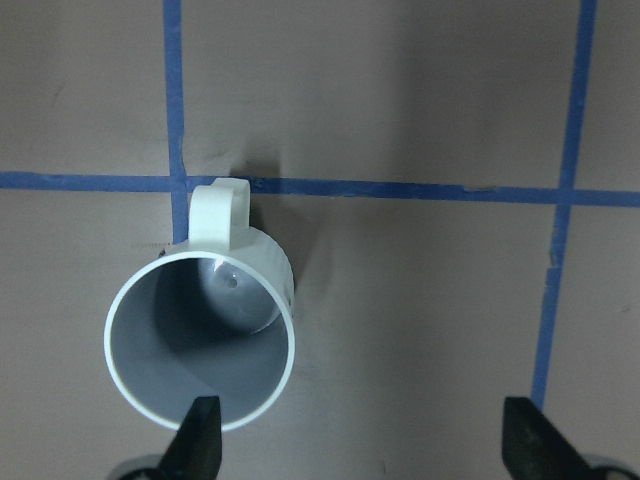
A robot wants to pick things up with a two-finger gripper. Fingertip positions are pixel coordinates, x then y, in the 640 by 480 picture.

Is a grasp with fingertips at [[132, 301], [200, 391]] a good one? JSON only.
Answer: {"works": false, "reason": "finger_hits_object"}

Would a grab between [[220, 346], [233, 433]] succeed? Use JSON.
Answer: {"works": true}

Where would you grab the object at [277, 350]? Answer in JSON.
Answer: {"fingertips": [[131, 265], [300, 365]]}

